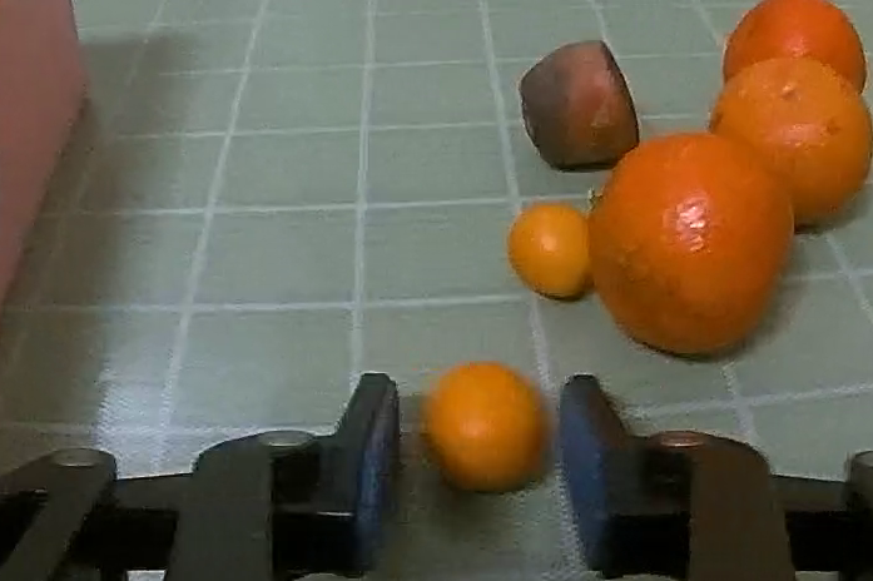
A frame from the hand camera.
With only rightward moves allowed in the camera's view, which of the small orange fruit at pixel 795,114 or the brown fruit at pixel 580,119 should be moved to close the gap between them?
the brown fruit
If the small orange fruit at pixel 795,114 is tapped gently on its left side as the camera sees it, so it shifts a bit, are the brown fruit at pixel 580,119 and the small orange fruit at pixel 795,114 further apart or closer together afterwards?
further apart
